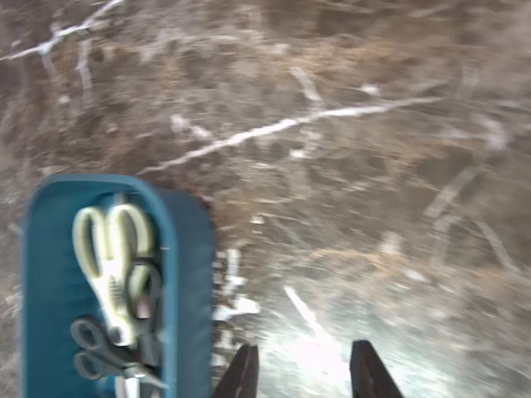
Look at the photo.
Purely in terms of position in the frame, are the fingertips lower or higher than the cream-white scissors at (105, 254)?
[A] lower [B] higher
[A] lower
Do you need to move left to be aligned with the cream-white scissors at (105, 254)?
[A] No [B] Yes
[B] Yes
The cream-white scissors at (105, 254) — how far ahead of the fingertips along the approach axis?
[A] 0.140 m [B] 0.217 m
[A] 0.140 m
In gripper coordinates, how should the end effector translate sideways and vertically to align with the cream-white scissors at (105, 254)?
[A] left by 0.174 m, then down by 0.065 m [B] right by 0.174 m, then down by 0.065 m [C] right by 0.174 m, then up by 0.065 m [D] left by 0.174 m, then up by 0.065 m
[A] left by 0.174 m, then down by 0.065 m
